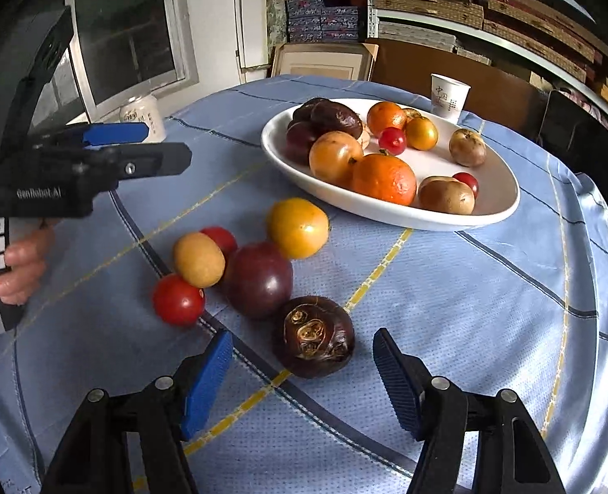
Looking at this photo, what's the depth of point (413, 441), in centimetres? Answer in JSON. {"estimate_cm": 9}
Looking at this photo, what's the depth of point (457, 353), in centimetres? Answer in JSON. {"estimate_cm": 11}
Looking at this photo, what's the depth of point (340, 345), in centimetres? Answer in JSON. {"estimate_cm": 11}
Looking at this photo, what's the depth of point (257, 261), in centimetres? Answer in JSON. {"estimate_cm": 12}
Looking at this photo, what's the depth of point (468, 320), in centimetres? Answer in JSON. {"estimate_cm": 13}
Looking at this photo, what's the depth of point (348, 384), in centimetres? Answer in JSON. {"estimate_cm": 11}
